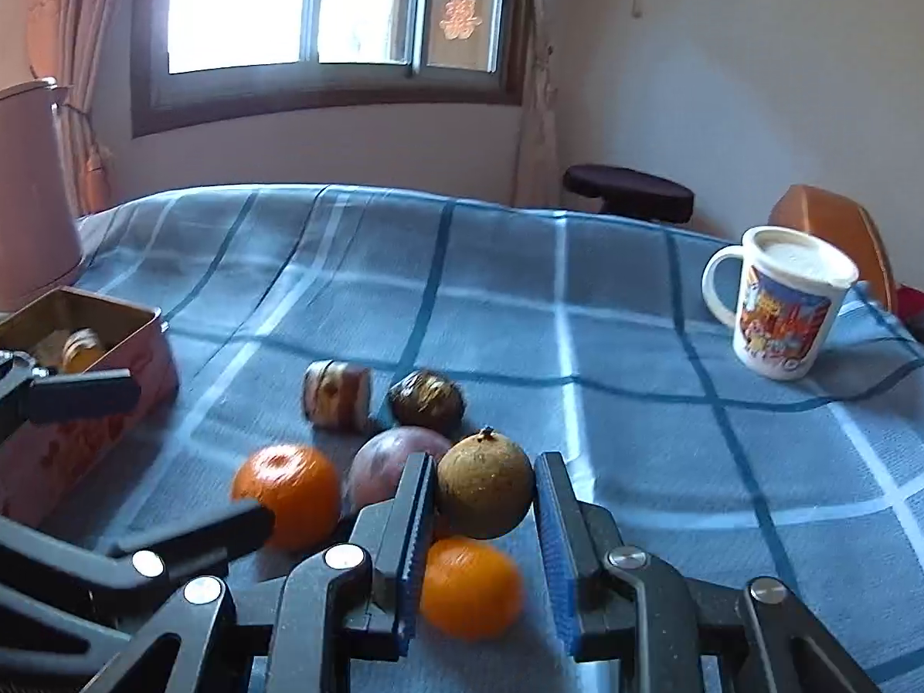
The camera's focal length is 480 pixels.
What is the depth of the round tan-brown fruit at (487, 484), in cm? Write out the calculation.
Physical size ≈ 2.3 cm
Edges: (437, 483), (533, 485)
Size in pixels = √((533 - 437)² + (485 - 483)²) = 96 px
Distance from the camera = focal length · physical size / size in pixels = 480 · 2.3 / 96 = 11.5 cm
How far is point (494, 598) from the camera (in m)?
0.14
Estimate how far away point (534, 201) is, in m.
2.38
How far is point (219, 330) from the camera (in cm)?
31.4
